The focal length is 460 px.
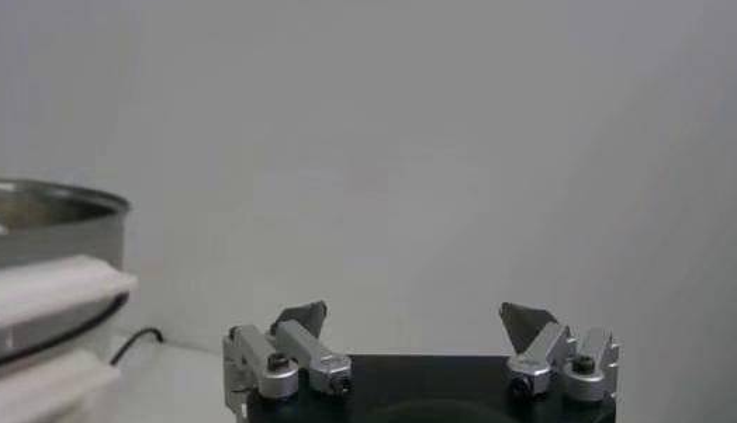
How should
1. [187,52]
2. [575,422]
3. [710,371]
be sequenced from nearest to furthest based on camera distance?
[575,422], [710,371], [187,52]

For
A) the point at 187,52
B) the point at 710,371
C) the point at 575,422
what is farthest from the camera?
the point at 187,52

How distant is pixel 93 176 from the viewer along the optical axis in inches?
25.51

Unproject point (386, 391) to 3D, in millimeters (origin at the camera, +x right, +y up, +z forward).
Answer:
(6, -57, 147)

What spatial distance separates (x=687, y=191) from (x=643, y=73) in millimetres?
125

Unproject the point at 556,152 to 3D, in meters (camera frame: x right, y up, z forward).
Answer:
(0.196, 0.062, 0.468)

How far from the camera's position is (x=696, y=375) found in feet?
1.502

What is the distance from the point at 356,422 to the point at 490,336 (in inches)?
16.20

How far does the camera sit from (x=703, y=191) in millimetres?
435

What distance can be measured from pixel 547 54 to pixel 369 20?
0.199 m

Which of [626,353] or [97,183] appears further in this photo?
[97,183]

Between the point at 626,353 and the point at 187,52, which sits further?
the point at 187,52

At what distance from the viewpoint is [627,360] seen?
0.475 m

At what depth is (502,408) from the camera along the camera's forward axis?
0.455 feet

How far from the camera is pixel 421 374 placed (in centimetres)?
15.6

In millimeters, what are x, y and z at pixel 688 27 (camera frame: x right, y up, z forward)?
(310, 178, 422)

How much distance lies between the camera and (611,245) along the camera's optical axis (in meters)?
0.464

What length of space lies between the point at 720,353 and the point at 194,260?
1.993ft

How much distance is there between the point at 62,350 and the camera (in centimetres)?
28.9

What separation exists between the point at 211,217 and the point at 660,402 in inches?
21.88

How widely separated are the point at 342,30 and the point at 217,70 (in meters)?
0.173

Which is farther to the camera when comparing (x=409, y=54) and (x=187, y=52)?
(x=187, y=52)

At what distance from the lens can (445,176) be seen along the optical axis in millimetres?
502
